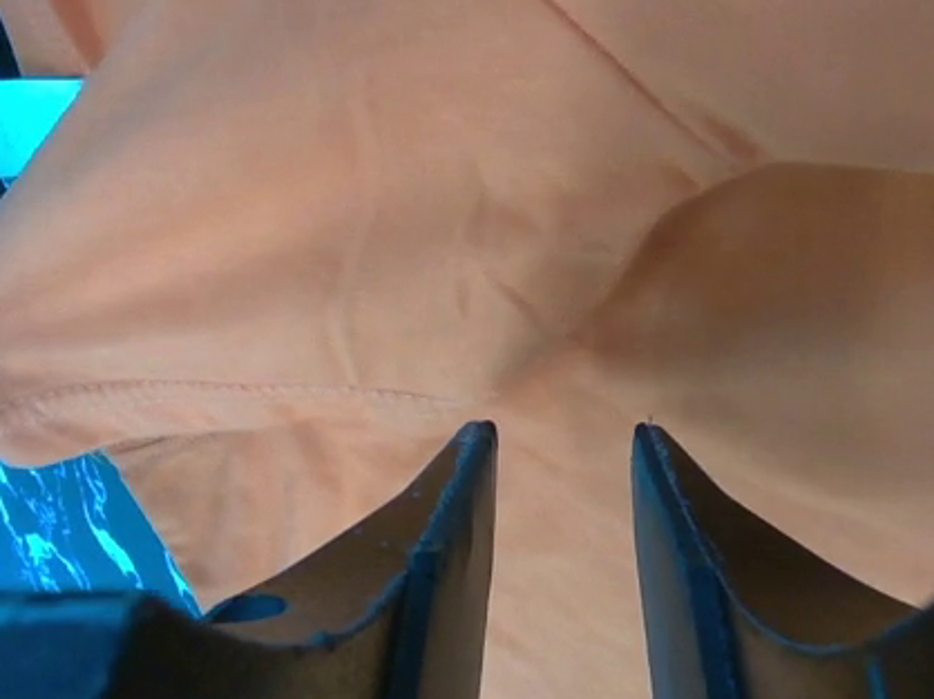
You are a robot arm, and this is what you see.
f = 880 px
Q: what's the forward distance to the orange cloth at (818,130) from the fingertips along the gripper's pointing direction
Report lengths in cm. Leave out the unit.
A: 2.3
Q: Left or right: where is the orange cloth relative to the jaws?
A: right
